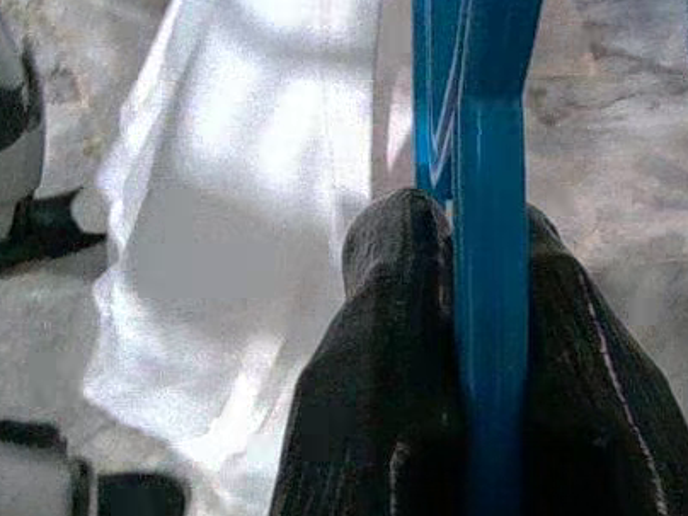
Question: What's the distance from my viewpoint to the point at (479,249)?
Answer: 6.2 centimetres.

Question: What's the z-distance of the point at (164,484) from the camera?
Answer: 69.9 centimetres.

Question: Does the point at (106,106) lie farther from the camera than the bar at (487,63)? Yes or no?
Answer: Yes.

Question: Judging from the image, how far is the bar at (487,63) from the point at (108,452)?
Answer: 72.0 centimetres.

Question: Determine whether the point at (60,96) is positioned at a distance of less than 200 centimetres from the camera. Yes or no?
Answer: Yes.

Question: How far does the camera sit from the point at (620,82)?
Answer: 96.3 centimetres.

